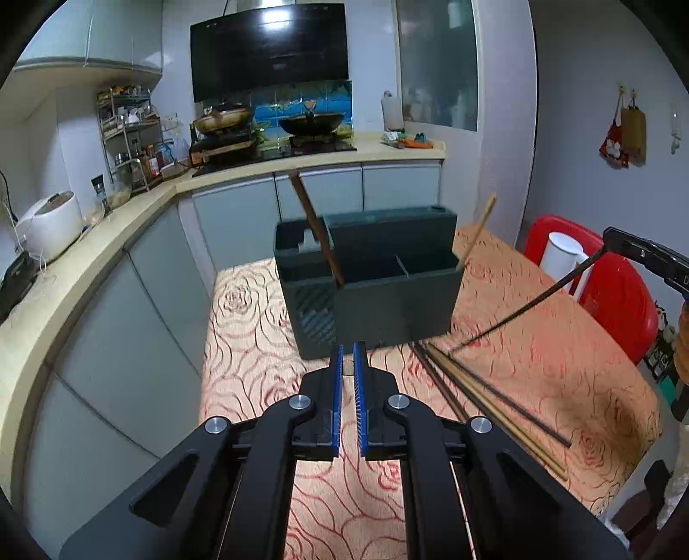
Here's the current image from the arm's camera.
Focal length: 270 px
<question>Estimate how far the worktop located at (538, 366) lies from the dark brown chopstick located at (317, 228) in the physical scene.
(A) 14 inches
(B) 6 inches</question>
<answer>(A) 14 inches</answer>
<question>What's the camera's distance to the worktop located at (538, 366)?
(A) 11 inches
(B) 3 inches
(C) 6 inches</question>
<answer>(A) 11 inches</answer>
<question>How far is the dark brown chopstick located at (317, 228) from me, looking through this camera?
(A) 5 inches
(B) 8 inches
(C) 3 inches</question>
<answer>(B) 8 inches</answer>
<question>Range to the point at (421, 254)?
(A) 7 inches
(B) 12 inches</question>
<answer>(B) 12 inches</answer>
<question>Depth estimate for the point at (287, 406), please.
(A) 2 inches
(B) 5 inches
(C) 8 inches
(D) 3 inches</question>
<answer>(D) 3 inches</answer>
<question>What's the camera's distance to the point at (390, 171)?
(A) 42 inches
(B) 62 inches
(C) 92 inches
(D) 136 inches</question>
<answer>(A) 42 inches</answer>
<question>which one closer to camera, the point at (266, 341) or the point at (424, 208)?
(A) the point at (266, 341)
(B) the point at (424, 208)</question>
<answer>(B) the point at (424, 208)</answer>
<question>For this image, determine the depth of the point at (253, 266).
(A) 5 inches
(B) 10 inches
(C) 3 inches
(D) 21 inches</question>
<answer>(D) 21 inches</answer>
